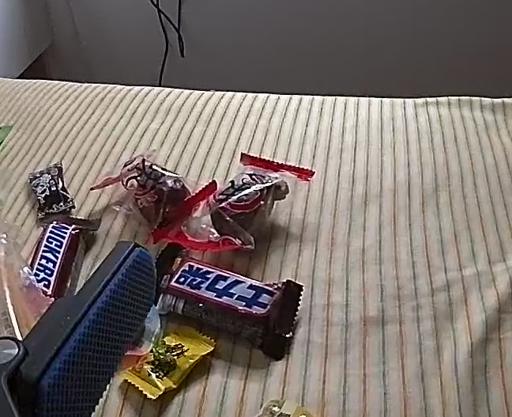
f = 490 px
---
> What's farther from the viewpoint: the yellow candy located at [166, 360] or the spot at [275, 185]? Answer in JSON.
{"answer": "spot at [275, 185]"}
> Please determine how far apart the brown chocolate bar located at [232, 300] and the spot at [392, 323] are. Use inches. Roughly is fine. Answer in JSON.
{"answer_in": 3}
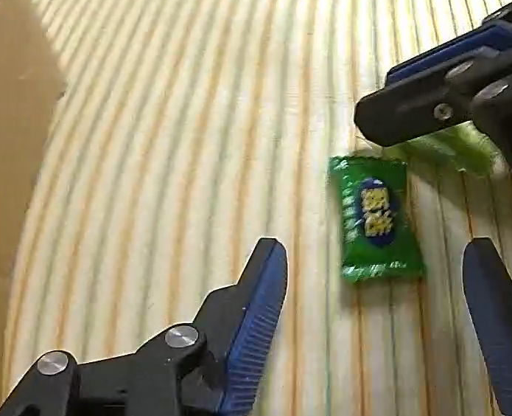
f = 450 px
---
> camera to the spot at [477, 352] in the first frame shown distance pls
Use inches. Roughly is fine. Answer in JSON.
{"answer_in": 9}
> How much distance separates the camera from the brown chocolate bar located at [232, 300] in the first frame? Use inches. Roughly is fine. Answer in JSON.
{"answer_in": 9}
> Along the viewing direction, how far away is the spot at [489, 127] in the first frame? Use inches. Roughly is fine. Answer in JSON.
{"answer_in": 13}
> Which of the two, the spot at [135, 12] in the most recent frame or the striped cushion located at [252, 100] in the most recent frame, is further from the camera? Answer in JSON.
{"answer": "spot at [135, 12] in the most recent frame"}
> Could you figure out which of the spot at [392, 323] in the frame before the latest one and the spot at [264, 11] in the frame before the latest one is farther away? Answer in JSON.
{"answer": "spot at [264, 11] in the frame before the latest one"}
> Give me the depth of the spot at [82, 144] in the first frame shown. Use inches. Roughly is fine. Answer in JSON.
{"answer_in": 14}
